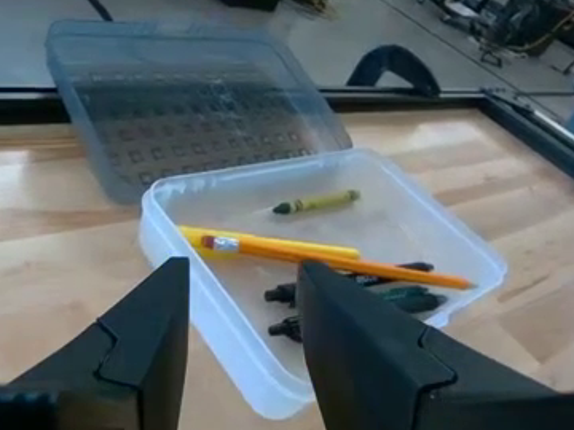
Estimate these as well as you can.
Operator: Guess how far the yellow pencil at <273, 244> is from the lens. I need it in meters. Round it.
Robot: Approx. 0.30 metres.
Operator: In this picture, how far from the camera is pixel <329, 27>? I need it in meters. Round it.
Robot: Approx. 3.60 metres.
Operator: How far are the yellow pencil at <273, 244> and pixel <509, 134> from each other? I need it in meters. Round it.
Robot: Approx. 0.52 metres.
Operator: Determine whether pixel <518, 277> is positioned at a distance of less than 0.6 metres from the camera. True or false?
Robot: True.
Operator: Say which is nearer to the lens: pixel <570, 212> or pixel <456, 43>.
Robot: Pixel <570, 212>.
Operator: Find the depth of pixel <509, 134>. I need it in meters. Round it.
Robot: Approx. 0.71 metres.
